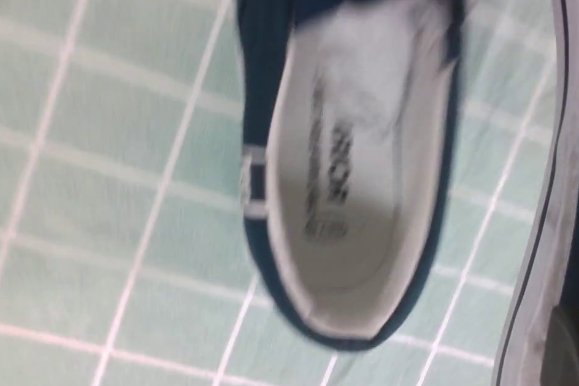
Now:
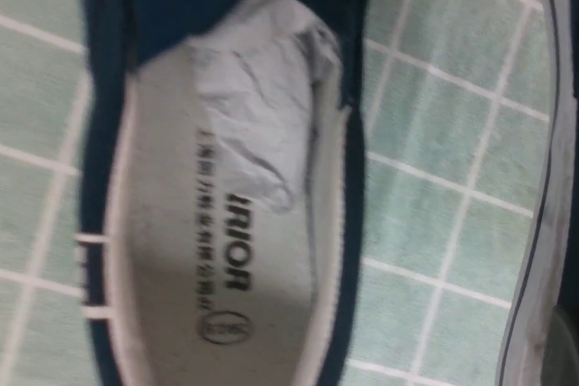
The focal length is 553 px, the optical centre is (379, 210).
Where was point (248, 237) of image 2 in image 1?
[347, 161]
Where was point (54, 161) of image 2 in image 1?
[188, 89]
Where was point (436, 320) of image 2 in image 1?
[485, 237]
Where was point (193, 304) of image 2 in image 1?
[303, 213]
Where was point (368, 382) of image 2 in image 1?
[426, 283]
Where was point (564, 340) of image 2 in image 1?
on the gripper
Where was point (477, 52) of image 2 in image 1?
[542, 6]
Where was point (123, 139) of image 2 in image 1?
[280, 85]
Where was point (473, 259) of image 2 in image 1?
[521, 188]
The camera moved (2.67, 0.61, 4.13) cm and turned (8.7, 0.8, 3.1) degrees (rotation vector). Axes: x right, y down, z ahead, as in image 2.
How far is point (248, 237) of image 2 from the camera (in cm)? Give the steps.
Same point in image 1: (347, 161)
Lens distortion: small
Corrected for the turn = (347, 161) rotated by (-8.7, -0.8, -3.1) degrees = (339, 247)
Parallax in x = 339 - 248 = 91 px
Pixels from centre = 339 - 379 = -40 px
Depth = (focal length * move right - pixels from centre * move ahead) / parallax = (553 * 2.67 - (-40) * 4.13) / 91 = (1476.51 - (-165.2)) / 91 = 1641.71 / 91 = 18.0 cm
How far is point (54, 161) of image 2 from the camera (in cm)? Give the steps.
Same point in image 1: (188, 89)
Lens distortion: small
Corrected for the turn = (188, 89) rotated by (-8.7, -0.8, -3.1) degrees = (179, 185)
Parallax in x = 179 - 54 = 125 px
Pixels from centre = 179 - 379 = -200 px
Depth = (focal length * move right - pixels from centre * move ahead) / parallax = (553 * 2.67 - (-200) * 4.13) / 125 = (1476.51 - (-826)) / 125 = 2302.51 / 125 = 18.4 cm
